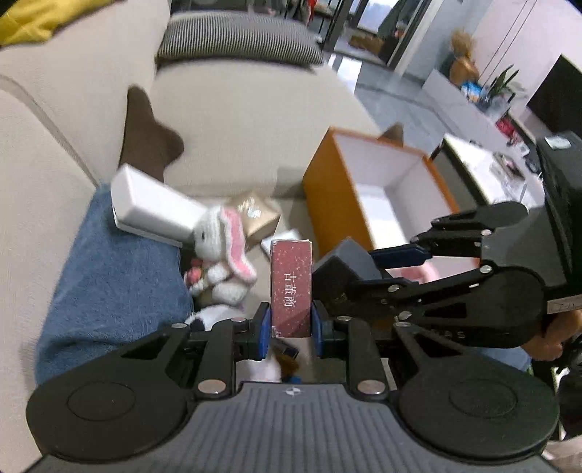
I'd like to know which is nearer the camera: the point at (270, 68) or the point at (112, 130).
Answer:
The point at (112, 130)
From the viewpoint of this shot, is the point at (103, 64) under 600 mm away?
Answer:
Yes
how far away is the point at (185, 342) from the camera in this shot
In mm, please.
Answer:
Roughly 87 mm
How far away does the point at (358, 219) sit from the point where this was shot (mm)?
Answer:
Roughly 305 mm
